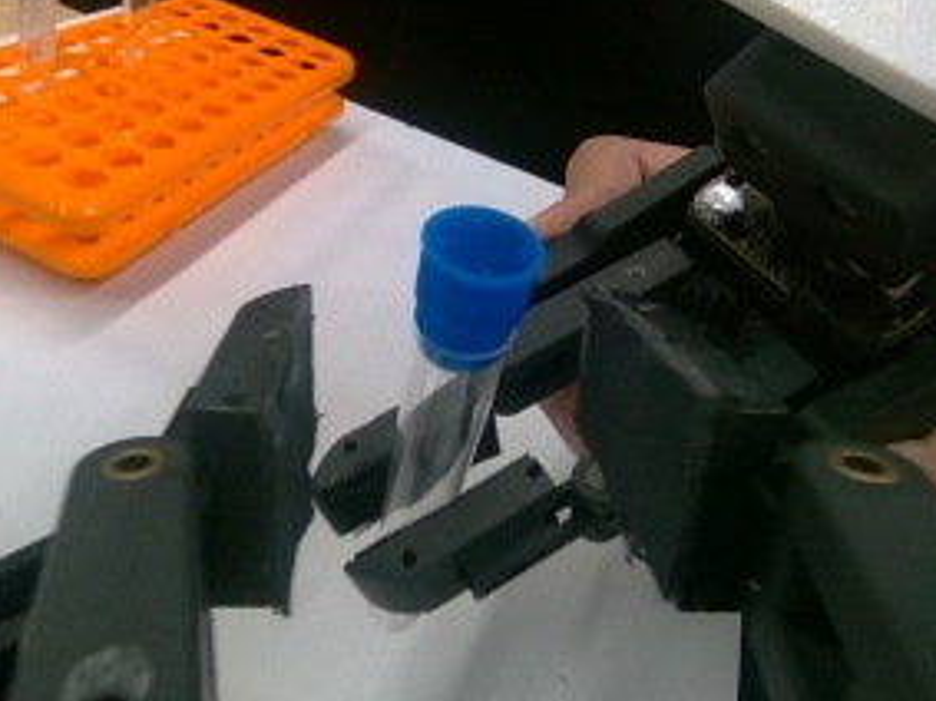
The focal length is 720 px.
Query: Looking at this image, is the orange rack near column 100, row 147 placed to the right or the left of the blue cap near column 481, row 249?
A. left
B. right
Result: A
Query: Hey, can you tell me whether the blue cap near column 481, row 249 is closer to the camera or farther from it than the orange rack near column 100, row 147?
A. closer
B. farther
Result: A
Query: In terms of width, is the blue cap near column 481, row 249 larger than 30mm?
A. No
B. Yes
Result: A
